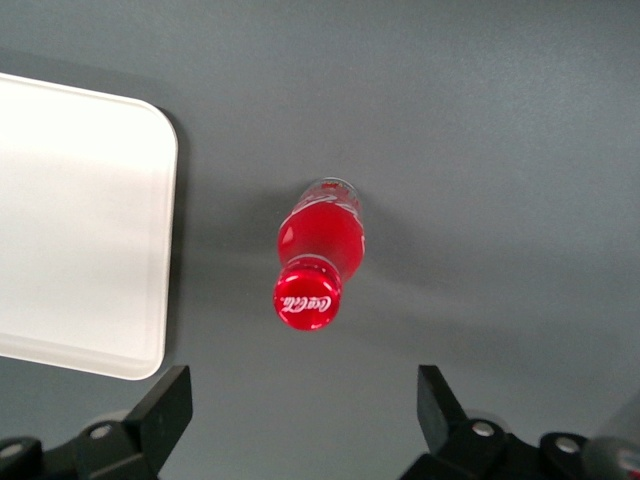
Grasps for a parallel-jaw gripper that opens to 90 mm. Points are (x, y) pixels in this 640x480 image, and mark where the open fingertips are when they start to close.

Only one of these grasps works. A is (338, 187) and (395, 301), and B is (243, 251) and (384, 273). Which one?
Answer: B

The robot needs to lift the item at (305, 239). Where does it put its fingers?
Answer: [[269, 234], [360, 299]]

